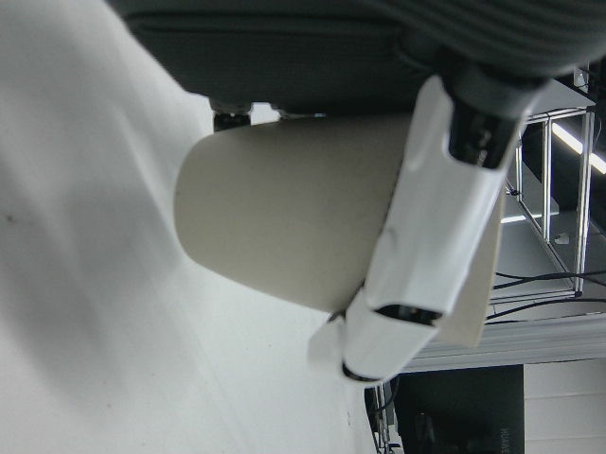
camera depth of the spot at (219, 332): 28 cm
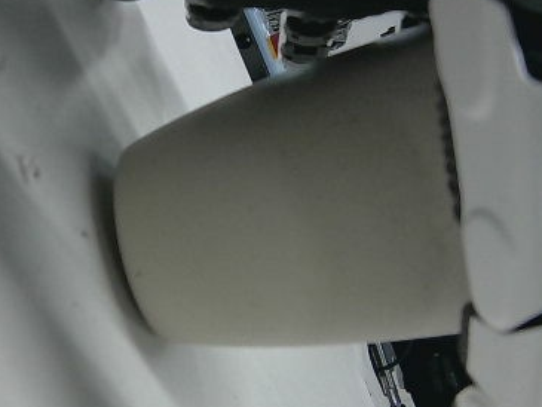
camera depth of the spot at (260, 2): 10 cm
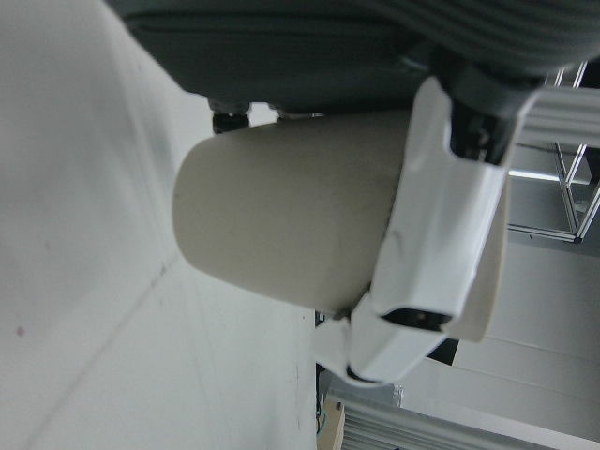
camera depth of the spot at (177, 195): 14 cm
